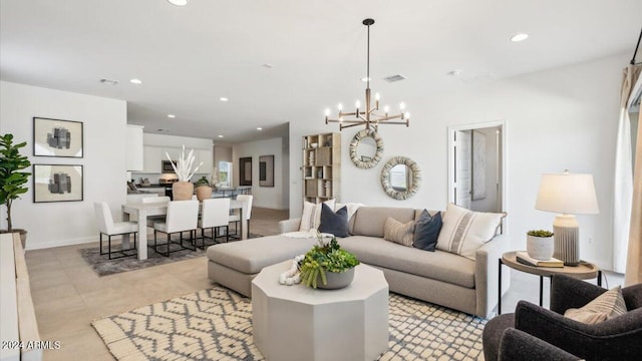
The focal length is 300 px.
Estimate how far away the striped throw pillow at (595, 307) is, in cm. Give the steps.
Edge pixels: (564, 316), (621, 290)
Physical span: about 27.3 cm
Span in pixels = sqrt((621 - 564)^2 + (316 - 290)^2) = 63 px
Distance from the camera = focal length * physical span / span in pixels = 300 * 27.3 / 63 = 130.0 cm
